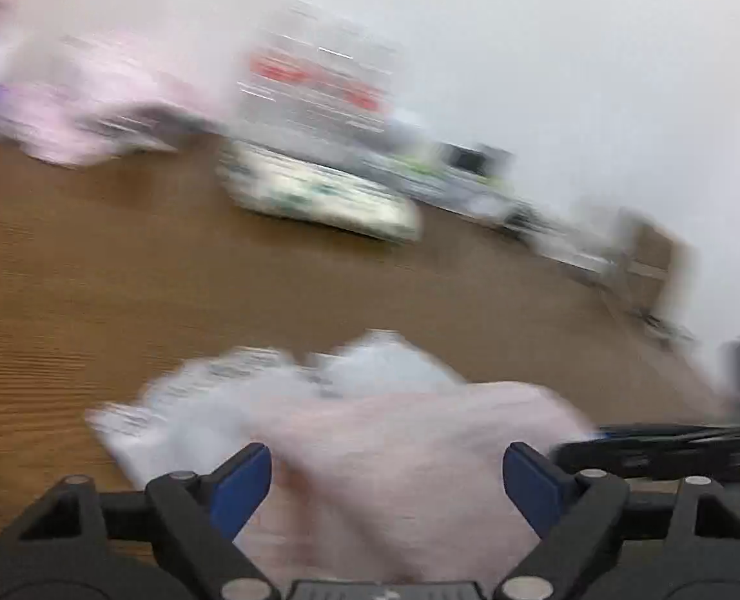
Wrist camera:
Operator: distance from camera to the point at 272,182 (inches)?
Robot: About 17.9 in from the camera.
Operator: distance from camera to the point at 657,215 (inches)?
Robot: About 44.4 in from the camera.
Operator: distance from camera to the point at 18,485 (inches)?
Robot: About 5.7 in from the camera.
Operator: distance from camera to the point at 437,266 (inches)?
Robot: About 22.2 in from the camera.
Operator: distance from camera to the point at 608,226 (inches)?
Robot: About 40.5 in from the camera.
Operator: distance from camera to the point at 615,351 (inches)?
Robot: About 23.9 in from the camera.
